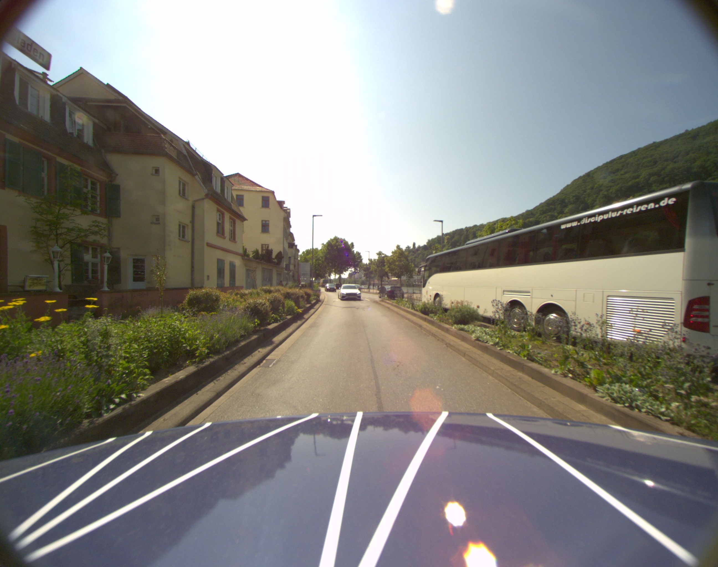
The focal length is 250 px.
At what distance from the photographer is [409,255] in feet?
134

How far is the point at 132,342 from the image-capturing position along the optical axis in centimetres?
346

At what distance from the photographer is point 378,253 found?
54493 millimetres

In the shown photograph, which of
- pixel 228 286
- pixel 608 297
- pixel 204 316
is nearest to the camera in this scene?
pixel 608 297

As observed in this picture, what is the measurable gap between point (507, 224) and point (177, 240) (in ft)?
67.5

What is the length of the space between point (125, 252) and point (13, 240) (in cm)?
392

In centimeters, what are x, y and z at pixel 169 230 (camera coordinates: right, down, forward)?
(-1026, -301, 1355)

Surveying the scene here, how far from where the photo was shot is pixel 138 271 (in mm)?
16068

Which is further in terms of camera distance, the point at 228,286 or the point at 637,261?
the point at 228,286

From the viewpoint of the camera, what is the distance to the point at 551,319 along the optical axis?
6828 millimetres

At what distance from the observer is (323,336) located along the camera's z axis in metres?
7.86

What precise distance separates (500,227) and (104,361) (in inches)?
765

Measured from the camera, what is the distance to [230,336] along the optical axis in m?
4.89

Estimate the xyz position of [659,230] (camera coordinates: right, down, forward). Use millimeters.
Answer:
(6996, -1300, 5905)

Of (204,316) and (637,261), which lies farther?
(204,316)

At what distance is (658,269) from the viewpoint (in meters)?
4.56

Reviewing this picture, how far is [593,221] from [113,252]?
762 inches

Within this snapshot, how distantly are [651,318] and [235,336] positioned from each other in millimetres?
7990

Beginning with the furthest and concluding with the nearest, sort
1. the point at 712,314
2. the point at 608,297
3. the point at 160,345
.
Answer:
the point at 608,297 > the point at 712,314 > the point at 160,345

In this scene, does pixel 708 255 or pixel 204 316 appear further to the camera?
pixel 204 316

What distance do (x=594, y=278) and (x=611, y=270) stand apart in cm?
36

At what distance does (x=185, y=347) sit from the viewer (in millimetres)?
4182

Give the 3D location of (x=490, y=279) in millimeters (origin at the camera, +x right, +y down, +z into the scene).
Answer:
(4862, -266, 9400)
